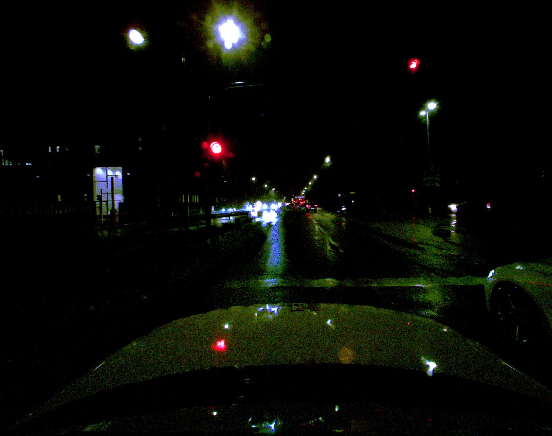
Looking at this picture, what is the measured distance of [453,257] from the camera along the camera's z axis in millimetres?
6822

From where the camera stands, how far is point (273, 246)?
31.6 ft

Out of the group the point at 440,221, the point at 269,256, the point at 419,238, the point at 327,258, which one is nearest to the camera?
the point at 327,258

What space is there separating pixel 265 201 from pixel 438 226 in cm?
2986

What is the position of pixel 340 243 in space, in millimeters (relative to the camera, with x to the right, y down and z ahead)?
(2441, 934, 9998)

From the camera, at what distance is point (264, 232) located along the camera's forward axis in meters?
13.9

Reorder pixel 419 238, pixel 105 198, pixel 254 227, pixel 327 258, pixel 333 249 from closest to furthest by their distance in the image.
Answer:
pixel 327 258, pixel 333 249, pixel 419 238, pixel 254 227, pixel 105 198

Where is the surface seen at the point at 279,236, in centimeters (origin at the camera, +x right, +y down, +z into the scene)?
(17, 84, 1245)

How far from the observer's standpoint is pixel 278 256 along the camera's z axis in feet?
25.5

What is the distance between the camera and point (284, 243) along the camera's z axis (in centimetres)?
1017

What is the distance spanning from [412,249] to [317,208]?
32.8 meters

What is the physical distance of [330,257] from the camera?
7.53 meters

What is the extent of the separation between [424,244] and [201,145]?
8.29 metres

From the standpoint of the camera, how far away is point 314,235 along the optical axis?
40.9 feet

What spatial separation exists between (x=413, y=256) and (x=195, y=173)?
62553 mm

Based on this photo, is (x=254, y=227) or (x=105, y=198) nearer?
(x=254, y=227)

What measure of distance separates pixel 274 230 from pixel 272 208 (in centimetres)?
2786

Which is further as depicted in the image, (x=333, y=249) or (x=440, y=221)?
(x=440, y=221)

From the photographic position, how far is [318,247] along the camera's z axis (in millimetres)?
9196

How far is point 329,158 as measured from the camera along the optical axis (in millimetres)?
52119

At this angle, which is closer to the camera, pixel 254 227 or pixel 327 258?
pixel 327 258

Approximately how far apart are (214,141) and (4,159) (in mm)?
6100

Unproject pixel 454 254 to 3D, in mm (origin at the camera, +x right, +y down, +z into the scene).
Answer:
(5034, 1016, 7261)
